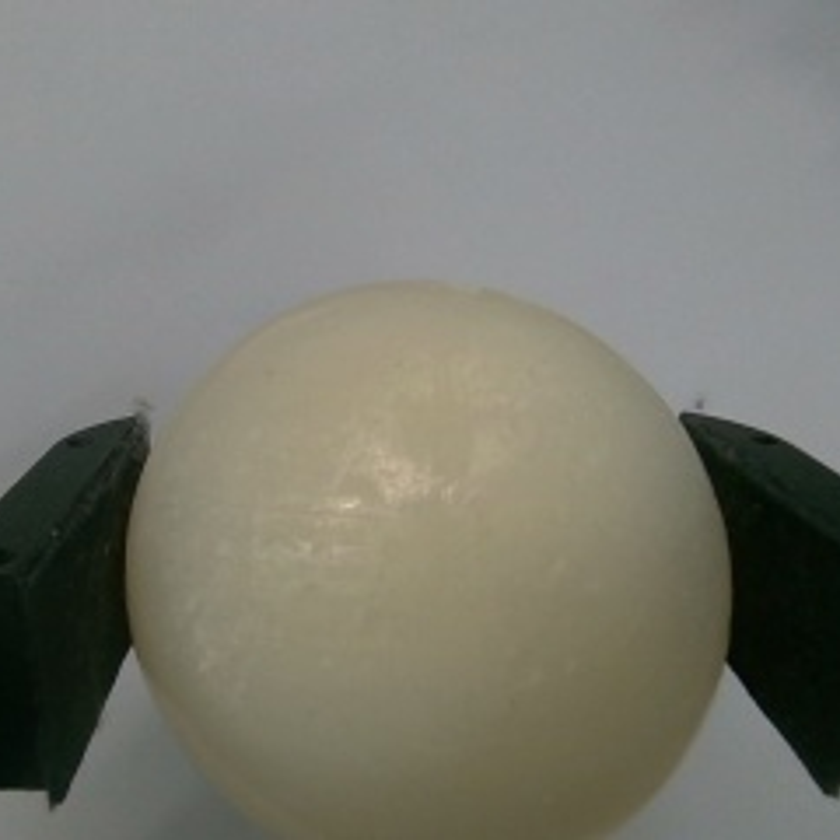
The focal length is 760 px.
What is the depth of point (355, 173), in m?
0.197
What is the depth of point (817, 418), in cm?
16.9
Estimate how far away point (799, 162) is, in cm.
20.3
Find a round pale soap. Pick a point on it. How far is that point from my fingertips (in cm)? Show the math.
Where the fingertips would meet: at (397, 470), depth ~ 11.4 cm
Round pale soap: at (428, 554), depth ~ 6.9 cm
Ahead = object depth - fingertip depth = 6.9 - 11.4 = -4.5 cm
Right of the fingertips ~ -0.1 cm
Down from the fingertips ~ 0.5 cm
Straight-line distance = sqrt(ahead**2 + right**2 + down**2) = sqrt((-4.5)**2 + (-0.1)**2 + 0.5**2) = 4.5 cm
